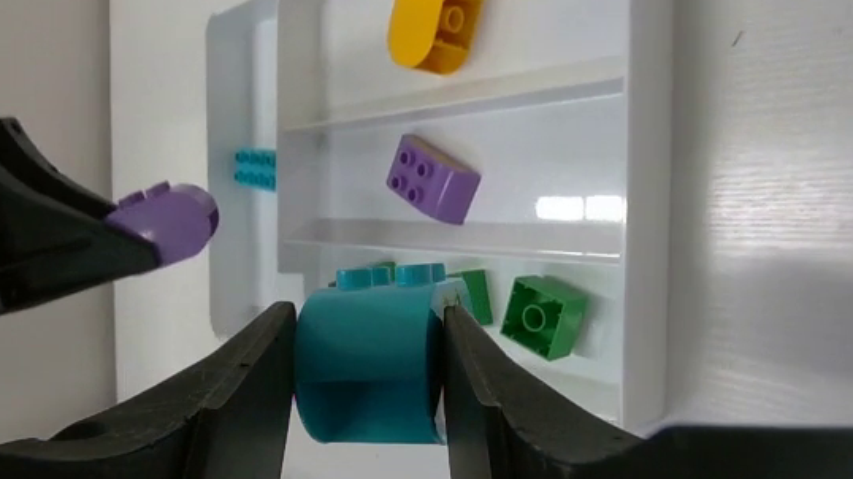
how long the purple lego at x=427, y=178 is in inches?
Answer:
2.1 inches
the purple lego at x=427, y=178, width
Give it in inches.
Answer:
1.3 inches
